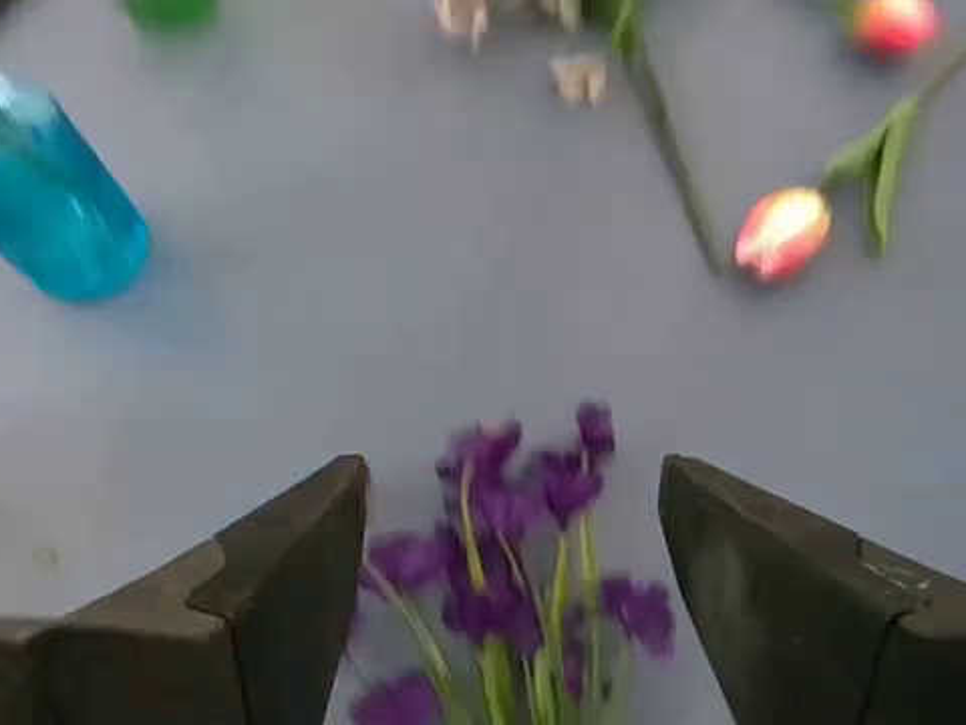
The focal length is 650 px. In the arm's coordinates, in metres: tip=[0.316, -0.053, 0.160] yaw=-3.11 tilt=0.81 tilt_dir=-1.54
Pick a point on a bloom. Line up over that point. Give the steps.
Bloom: pixel (510, 585)
Where the gripper would land: (485, 594)
Error right in the picture ~ 0.010 m
Error up in the picture ~ 0.005 m
Picture right, in the arm's axes = (cos(yaw), sin(yaw)) = (cos(-3.11), sin(-3.11)) = (-1.000, -0.032)
Picture up, in the arm's axes = (-sin(yaw), cos(yaw)) = (0.032, -1.000)
Move = error right * picture right + error up * picture up = 0.010 * (-1.000, -0.032) + 0.005 * (0.032, -1.000) = (-0.010, -0.005) m
Goal = tip + move = (0.316, -0.053) + (-0.010, -0.005) = (0.306, -0.058) m
Length of the move = sqrt((-0.010)**2 + (-0.005)**2) = 0.011 m
Lined up before the move (within 0.02 m)? 0.011 < 0.02, so yes
